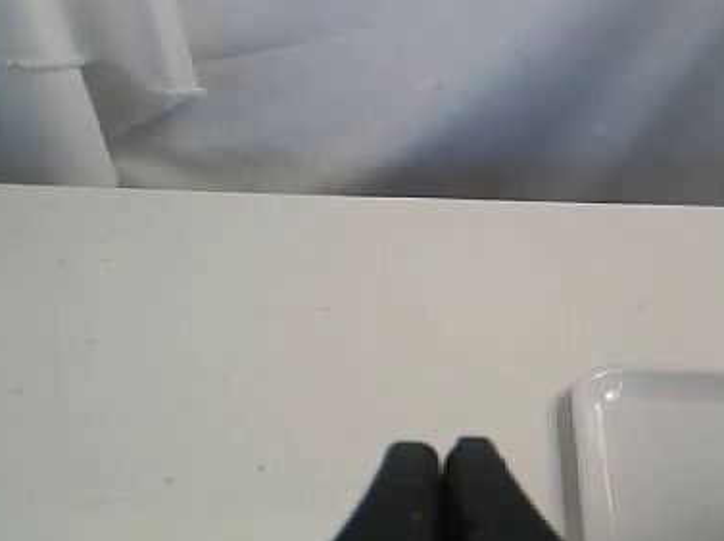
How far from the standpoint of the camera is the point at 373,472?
44.4cm

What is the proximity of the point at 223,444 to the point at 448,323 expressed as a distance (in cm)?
15.5

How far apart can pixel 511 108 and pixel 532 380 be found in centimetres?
37.4

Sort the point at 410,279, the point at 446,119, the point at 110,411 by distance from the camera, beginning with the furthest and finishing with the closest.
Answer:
the point at 446,119 → the point at 410,279 → the point at 110,411

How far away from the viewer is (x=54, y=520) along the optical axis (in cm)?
42.8

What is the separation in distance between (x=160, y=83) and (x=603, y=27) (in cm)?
37.3

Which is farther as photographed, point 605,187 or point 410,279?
point 605,187

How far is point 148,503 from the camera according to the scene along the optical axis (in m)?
0.43

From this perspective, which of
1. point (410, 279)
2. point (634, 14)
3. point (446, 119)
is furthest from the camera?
point (446, 119)

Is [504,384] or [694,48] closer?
[504,384]

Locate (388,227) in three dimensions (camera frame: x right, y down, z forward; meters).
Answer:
(0.019, -0.030, 0.658)

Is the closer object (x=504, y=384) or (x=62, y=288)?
(x=504, y=384)

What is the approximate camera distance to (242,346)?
1.766 ft

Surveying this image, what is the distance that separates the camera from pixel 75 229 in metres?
0.67

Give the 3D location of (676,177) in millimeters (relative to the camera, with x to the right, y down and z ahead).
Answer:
(285, -85, 842)

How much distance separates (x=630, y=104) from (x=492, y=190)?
5.61 inches

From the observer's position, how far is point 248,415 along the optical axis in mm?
484

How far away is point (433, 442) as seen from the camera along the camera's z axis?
0.46m

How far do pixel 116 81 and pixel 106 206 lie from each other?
18.6 centimetres

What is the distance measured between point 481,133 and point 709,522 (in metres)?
0.48

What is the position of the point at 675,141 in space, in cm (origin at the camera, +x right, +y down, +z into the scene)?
(27.7, -11.5, 82.3)

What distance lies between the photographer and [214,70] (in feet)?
2.77

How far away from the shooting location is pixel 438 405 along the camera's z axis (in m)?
0.48
